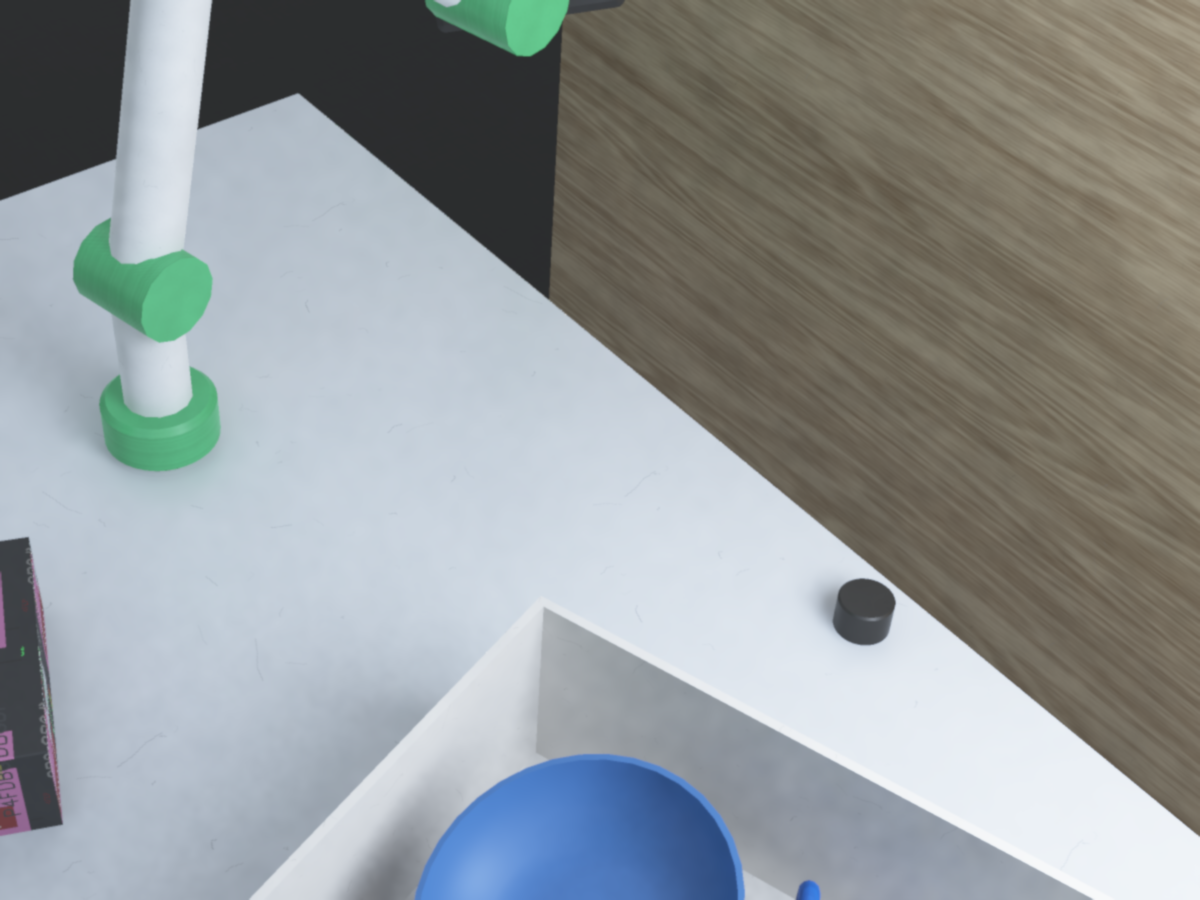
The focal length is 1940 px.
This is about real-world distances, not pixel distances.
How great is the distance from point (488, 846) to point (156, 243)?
1.379 ft

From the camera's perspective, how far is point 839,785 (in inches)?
36.38

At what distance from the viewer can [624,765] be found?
0.890 meters

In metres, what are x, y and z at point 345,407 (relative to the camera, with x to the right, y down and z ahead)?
(-0.165, -0.028, 1.259)

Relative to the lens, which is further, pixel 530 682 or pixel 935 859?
pixel 530 682

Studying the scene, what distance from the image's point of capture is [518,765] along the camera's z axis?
104.3 cm

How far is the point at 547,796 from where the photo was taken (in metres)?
0.903

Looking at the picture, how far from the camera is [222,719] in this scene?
1065 mm

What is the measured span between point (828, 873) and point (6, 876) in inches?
16.32

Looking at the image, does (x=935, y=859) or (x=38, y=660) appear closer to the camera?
(x=935, y=859)

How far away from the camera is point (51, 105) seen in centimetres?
274.6

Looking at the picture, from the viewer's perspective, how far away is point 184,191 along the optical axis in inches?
43.56

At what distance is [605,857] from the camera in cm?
89.8

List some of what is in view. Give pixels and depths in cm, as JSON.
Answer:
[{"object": "cylinder", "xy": [864, 611], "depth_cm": 111.9}]

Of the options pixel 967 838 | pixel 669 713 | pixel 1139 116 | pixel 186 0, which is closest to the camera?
pixel 967 838

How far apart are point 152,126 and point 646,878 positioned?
1.627 feet

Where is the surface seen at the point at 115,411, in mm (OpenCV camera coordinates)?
(-297, -24, 1192)

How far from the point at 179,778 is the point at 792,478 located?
0.784 m
